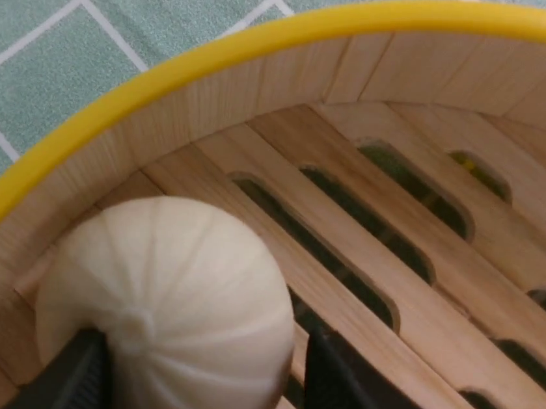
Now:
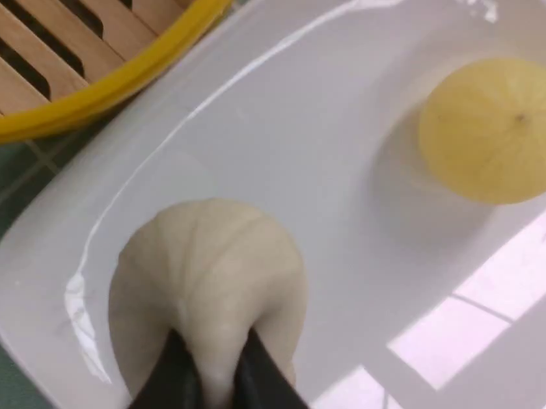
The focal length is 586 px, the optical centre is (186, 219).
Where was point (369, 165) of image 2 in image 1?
out of view
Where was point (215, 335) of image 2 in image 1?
moved
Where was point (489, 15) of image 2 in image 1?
out of view
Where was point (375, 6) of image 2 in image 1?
out of view
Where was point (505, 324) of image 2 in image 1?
out of view
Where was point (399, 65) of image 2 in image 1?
out of view
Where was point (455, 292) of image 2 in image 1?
out of view
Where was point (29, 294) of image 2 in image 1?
out of view
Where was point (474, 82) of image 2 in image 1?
out of view
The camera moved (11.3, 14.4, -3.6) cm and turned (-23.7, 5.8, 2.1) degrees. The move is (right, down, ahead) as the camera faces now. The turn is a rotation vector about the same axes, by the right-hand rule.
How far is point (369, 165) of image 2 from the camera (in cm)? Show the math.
Same point in image 1: out of view, so can't triangulate
Depth by eye ~ 23.2 cm
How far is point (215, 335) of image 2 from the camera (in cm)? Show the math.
Same point in image 1: it moved, so can't triangulate
Depth by eye ~ 9.1 cm
